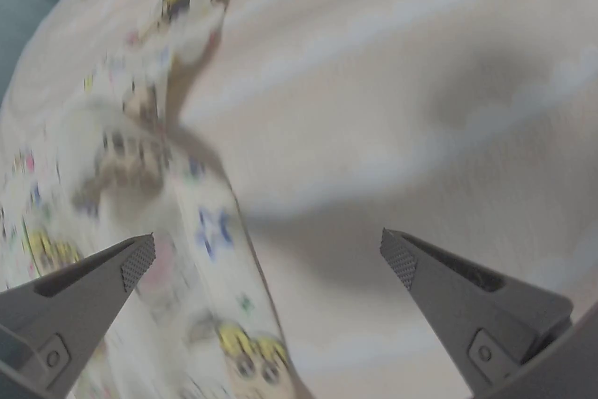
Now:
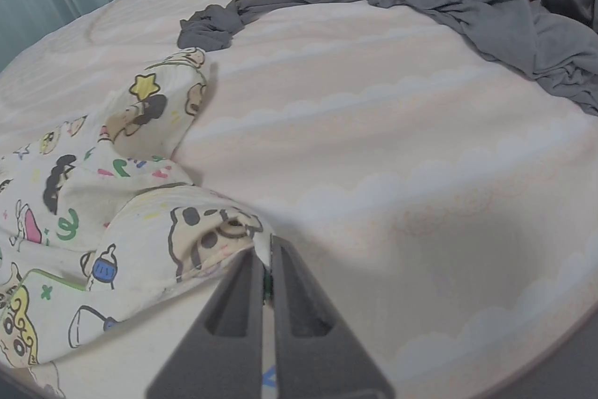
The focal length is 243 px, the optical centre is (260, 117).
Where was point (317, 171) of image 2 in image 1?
[354, 6]
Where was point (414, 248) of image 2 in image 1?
[452, 42]
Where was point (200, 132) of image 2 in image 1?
[238, 13]
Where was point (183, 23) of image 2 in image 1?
out of view
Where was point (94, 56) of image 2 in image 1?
[102, 9]
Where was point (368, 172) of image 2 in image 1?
out of view
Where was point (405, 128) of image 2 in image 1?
out of view
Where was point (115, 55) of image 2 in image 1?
out of view
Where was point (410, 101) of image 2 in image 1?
out of view
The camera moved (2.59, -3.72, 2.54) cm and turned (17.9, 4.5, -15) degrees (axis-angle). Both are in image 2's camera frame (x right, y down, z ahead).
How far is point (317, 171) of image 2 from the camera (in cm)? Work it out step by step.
Match in image 1: (354, 6)
Lens distortion: too large to triangulate
Estimated depth: about 13.1 cm
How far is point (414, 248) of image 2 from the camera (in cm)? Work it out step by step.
Match in image 1: (452, 42)
Lens distortion: too large to triangulate
Estimated depth: about 8.9 cm
